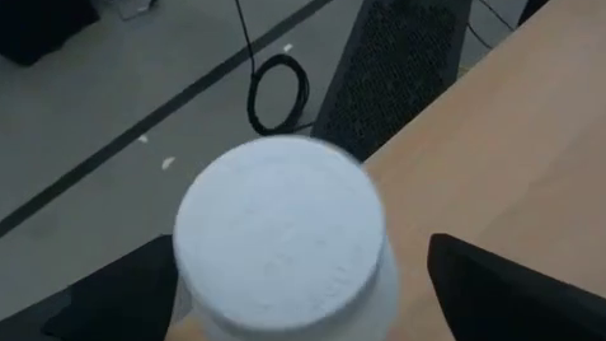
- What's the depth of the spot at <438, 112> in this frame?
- Along the camera's viewing axis, the spot at <438, 112> is 266 mm out.
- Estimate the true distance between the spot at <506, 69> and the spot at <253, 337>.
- Measured in 3D, the distance from the spot at <506, 69> to the spot at <253, 337> is 264 mm.
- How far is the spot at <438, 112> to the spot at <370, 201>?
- The spot at <438, 112> and the spot at <370, 201> sit about 197 mm from each other.
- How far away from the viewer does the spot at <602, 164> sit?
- The camera depth at the spot at <602, 164> is 237 mm.
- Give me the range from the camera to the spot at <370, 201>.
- The spot at <370, 201> has a depth from the camera of 87 mm.
